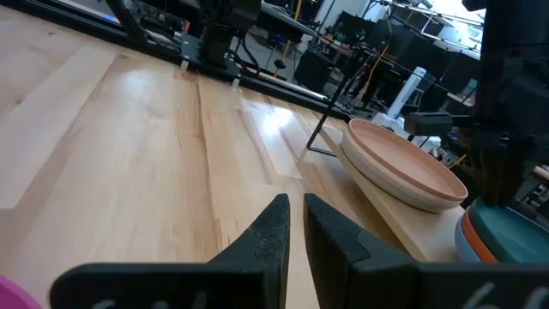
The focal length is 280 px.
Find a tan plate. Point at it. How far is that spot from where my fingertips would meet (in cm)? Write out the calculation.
Where the fingertips would meet: pixel (299, 203), depth ≈ 10.9 cm
Tan plate: pixel (403, 158), depth ≈ 44.9 cm
Ahead = object depth − fingertip depth = 44.9 − 10.9 = 34.0 cm
Right of the fingertips ≈ 20.2 cm
Down from the fingertips ≈ -1.5 cm
Distance = √(ahead² + right² + down²) = √(34.0² + 20.2² + (-1.5)²) = 39.6 cm
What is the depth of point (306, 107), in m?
0.677
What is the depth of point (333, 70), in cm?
390.5
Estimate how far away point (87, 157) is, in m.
0.246
